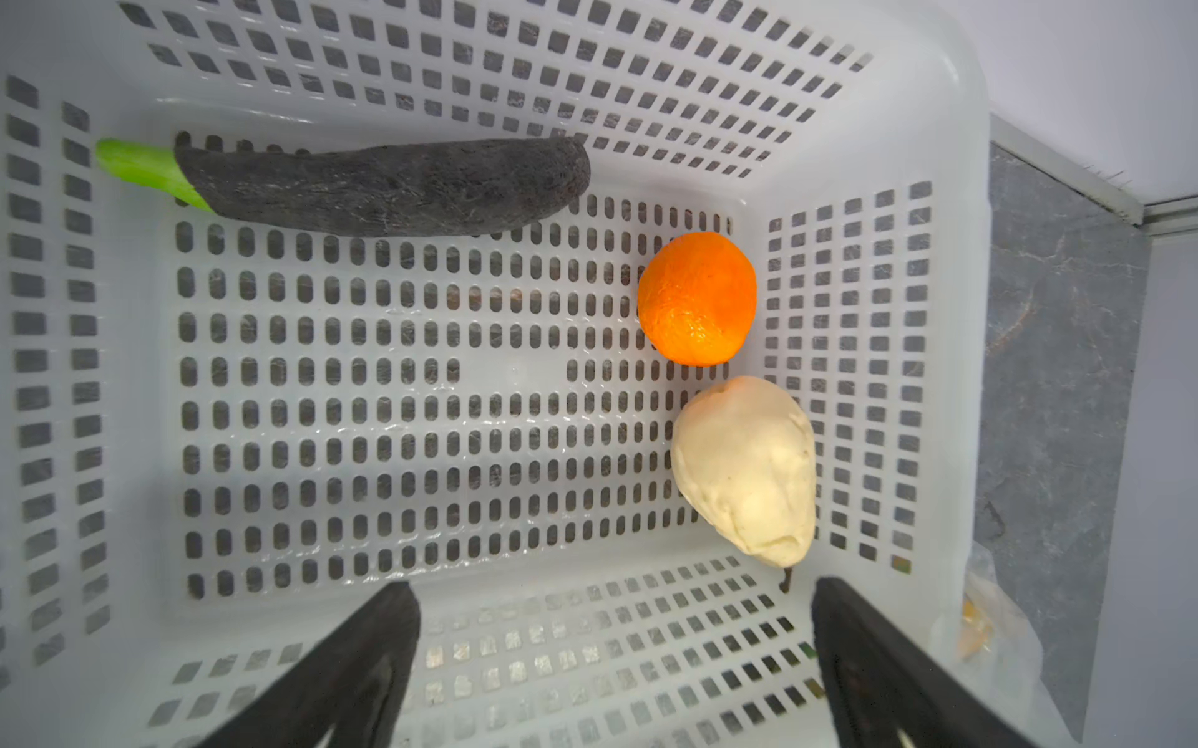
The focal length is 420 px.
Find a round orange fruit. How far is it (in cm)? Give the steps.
Location: (696, 298)
Opposite edges: (637, 299), (757, 299)
Size in pixels = 757 - 637 = 120 px
Real size: about 5.7 cm
Distance = focal length * real size / size in pixels = 420 * 5.7 / 120 = 19.9 cm
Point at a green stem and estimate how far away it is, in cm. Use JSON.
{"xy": [153, 166], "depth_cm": 13.9}
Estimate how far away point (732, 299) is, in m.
0.20
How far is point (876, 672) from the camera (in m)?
0.07
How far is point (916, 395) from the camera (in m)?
0.18
